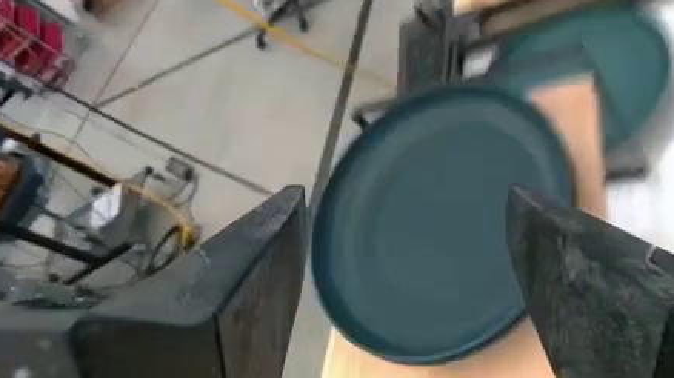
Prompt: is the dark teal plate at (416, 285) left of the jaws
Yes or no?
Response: no

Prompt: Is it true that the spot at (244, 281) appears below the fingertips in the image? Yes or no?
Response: yes

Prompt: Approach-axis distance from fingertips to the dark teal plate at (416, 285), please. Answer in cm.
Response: roughly 15.3 cm

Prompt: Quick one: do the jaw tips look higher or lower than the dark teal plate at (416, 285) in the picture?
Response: higher

